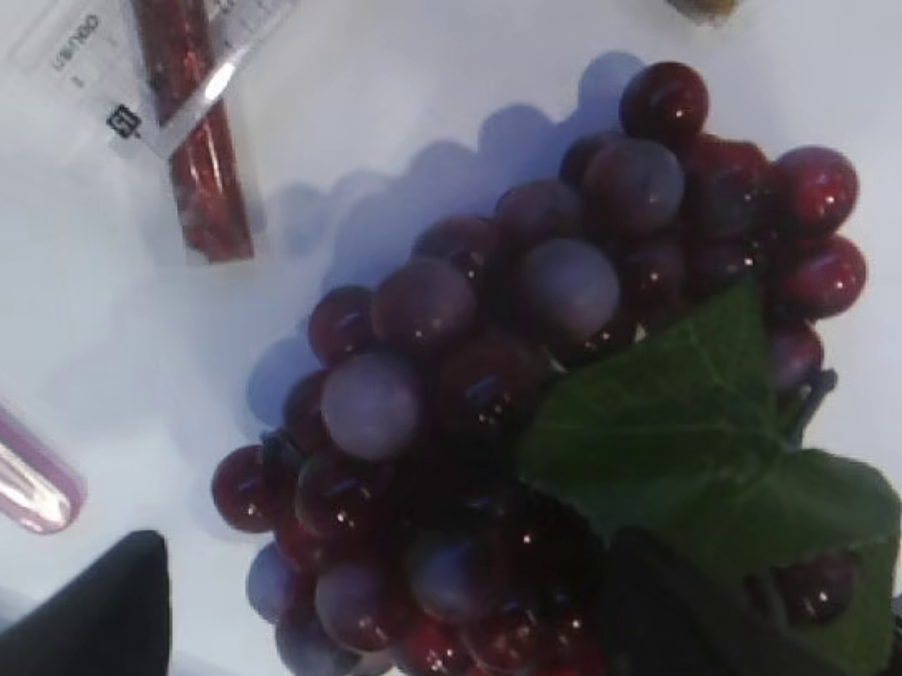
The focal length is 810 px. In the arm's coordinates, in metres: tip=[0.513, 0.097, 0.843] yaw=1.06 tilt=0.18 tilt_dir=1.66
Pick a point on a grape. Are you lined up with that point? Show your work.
Grape: at (373, 396)
Where the gripper would land: (371, 535)
Gap right in the image ≈ 0.001 m
Gap up in the image ≈ 0.023 m
Image right, in the arm's axes = (cos(yaw), sin(yaw)) = (cos(1.06), sin(1.06)) = (0.489, 0.872)
Image up, in the arm's axes = (-sin(yaw), cos(yaw)) = (-0.872, 0.489)
Move = gap right * image right + gap up * image up = 0.001 * (0.489, 0.872) + 0.023 * (-0.872, 0.489) = (-0.020, 0.012) m
Target = tip + move = (0.513, 0.097) + (-0.020, 0.012) = (0.493, 0.109) m
Length of the move = sqrt((-0.020)^2 + 0.012^2) = 0.023 m
Lined up (within 0.02 m)? 0.023 >= 0.02, so no
